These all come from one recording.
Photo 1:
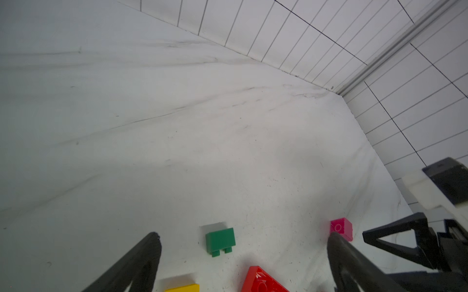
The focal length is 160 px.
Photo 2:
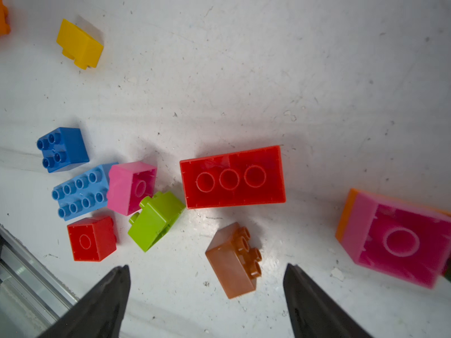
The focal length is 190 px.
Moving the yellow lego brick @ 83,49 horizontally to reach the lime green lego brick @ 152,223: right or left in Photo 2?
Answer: right
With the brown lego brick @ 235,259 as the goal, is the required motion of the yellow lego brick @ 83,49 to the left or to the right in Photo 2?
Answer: right
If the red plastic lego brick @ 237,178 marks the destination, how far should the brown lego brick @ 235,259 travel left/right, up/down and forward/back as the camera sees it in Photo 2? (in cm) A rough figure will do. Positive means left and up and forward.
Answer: (+0, +5, +1)
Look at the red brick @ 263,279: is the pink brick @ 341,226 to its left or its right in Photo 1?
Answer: right
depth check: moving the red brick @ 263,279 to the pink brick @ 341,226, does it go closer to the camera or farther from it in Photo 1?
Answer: farther
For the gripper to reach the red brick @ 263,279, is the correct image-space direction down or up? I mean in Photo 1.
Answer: down
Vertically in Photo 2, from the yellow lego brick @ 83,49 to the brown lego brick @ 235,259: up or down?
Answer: down
